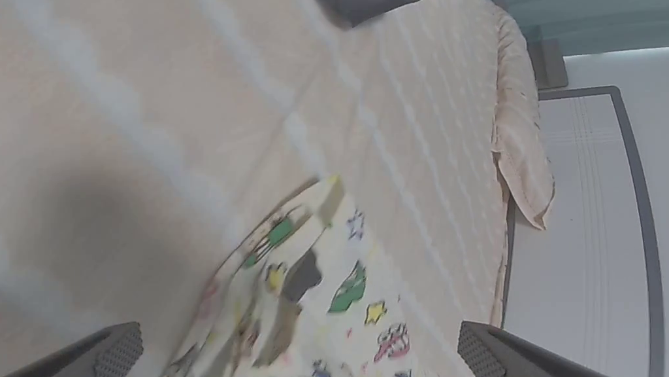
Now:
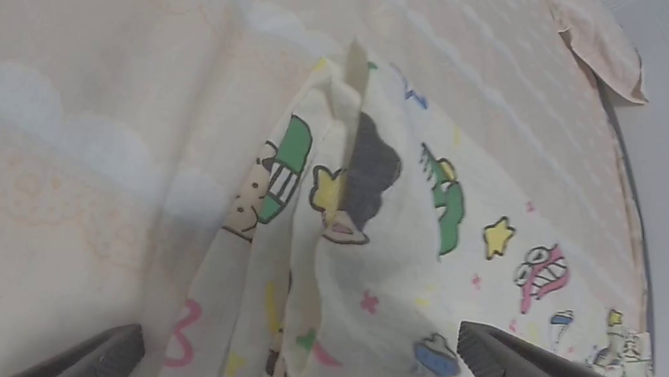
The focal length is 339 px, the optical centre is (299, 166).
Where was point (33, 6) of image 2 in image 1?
[178, 89]
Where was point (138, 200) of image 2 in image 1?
[206, 226]
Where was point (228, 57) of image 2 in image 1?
[267, 152]
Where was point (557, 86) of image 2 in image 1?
[466, 198]
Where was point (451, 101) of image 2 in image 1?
[377, 200]
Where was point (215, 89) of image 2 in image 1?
[255, 171]
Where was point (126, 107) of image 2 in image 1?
[213, 172]
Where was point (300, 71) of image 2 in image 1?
[299, 168]
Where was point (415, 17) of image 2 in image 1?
[377, 136]
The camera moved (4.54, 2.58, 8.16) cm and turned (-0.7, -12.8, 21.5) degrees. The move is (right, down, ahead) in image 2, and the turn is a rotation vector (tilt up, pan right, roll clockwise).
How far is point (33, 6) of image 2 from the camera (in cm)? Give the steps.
In image 1: (178, 89)
Lens distortion: too large to triangulate
Estimated depth ≈ 7.7 cm
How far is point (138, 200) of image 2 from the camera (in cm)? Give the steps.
In image 1: (206, 226)
Lens distortion: too large to triangulate
Estimated depth ≈ 8.2 cm
